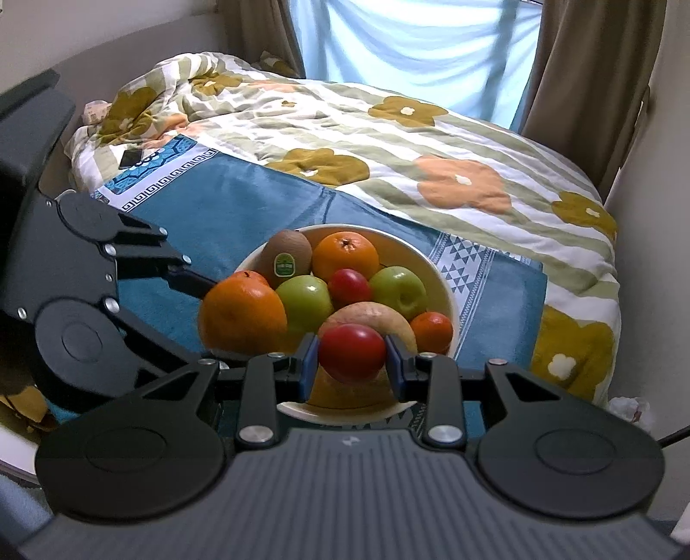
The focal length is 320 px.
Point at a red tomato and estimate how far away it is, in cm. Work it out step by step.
Position in the image: (352, 353)
Opposite edges: (352, 323), (352, 381)
Size in the image = 381 − 323 = 58 px
Real size ≈ 2.5 cm
Depth = focal length × real size / size in the image = 320 × 2.5 / 58 = 13.8 cm
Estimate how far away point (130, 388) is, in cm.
9.2
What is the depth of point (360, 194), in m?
0.74
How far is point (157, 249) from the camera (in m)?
0.17
